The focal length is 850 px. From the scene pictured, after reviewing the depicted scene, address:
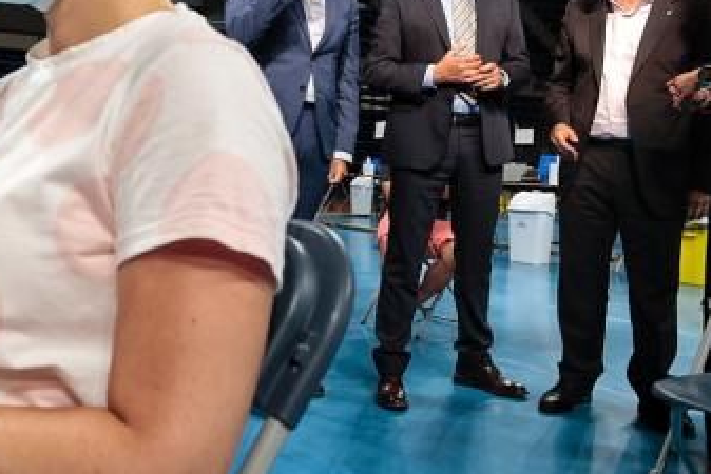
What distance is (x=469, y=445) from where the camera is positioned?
2962 millimetres

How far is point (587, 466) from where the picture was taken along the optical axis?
9.38 feet

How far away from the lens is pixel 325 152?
131 inches

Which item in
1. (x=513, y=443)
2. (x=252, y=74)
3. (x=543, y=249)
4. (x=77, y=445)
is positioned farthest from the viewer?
(x=543, y=249)

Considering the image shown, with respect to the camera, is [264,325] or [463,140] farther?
[463,140]

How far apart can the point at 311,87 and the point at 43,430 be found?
2680 millimetres

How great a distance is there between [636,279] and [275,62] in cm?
148

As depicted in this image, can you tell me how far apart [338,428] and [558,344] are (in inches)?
78.5

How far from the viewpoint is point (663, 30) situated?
3.16 meters

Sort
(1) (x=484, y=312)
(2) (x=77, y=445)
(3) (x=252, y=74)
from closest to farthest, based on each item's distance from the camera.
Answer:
1. (2) (x=77, y=445)
2. (3) (x=252, y=74)
3. (1) (x=484, y=312)

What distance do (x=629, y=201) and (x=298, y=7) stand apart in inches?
52.9

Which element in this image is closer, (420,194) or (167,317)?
(167,317)

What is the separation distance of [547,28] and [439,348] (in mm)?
16211

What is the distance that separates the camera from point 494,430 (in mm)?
3143

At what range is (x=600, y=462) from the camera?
2.91 meters

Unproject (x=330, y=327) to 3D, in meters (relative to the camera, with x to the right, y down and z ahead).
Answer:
(-0.03, 0.08, 0.80)

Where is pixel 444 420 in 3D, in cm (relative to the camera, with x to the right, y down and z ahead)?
(29, 65, 321)

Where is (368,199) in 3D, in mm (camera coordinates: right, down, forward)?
(117, -507, 11315)

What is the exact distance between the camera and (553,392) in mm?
3451

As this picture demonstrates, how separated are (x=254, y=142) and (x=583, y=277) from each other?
2.82 meters

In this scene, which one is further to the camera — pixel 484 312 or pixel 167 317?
pixel 484 312

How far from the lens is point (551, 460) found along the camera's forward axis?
289 centimetres

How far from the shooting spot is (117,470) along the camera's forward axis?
0.58 metres
